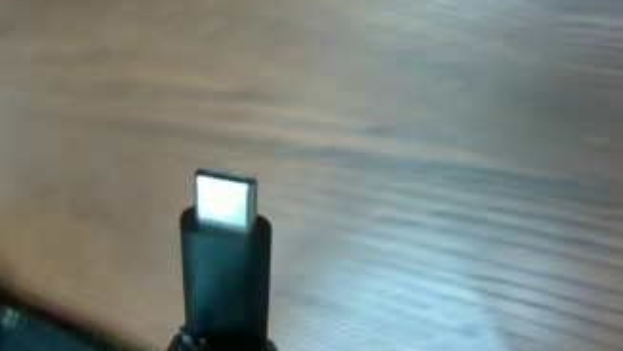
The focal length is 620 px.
Pixel (279,279) vs pixel (526,136): is the first one nearer the camera? Answer yes or no.
no
How much distance separates the camera from pixel (389,98)?
31.3 cm
Work out how far pixel (178,113) is from the camera's viewpoint.
35.8 cm
Which of these is closer to the viewer: pixel (101,182) or pixel (256,102)?
pixel (256,102)
Pixel (214,113) is how far from the camera?
34.9 cm
